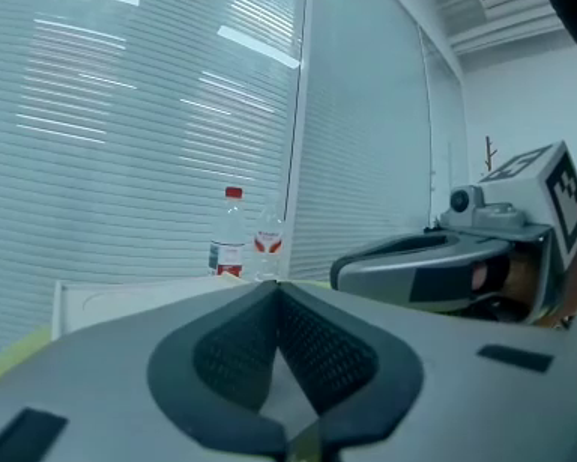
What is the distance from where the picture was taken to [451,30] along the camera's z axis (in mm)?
1576

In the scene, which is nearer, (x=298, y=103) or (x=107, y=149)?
(x=107, y=149)

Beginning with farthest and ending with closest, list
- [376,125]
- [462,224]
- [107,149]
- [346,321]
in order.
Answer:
[376,125], [107,149], [462,224], [346,321]

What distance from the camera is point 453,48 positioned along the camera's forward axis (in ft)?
5.385

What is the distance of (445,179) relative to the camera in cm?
153.0

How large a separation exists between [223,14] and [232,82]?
222 millimetres

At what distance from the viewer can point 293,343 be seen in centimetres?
10.5

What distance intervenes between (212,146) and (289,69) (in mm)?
367

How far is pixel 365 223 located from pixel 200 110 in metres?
0.752

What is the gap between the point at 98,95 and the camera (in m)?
0.336

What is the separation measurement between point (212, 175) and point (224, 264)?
249mm

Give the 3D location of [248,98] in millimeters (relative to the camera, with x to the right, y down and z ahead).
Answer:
(-110, -361, 543)

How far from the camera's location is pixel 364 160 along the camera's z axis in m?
0.870

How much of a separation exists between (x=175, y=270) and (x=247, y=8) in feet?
2.581

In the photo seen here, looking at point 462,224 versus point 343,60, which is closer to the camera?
point 462,224

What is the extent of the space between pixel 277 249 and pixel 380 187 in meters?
0.698

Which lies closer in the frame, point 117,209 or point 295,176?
point 117,209

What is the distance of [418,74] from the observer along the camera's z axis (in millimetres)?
1139

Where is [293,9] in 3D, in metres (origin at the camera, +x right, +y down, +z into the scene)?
(0.030, -0.769, 0.556)

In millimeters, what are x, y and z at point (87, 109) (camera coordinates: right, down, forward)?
(-433, -234, 332)

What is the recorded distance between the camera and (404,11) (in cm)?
103.9

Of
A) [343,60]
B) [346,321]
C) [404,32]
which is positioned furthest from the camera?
[404,32]

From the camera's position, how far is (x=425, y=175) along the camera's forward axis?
1255 mm
